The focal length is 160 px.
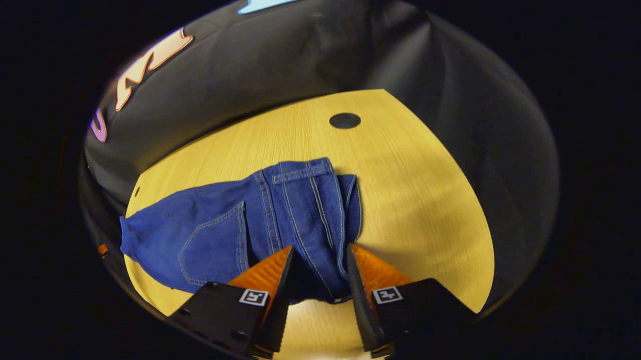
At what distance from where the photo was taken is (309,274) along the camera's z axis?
0.108 meters

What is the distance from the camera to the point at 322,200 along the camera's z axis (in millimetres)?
150

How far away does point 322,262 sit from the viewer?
11.2 cm

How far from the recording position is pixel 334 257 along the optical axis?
0.117 metres

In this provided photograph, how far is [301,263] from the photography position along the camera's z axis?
113mm

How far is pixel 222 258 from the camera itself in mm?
128

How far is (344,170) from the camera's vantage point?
0.627 feet

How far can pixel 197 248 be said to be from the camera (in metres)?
0.133

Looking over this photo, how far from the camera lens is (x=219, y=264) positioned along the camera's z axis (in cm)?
12.3
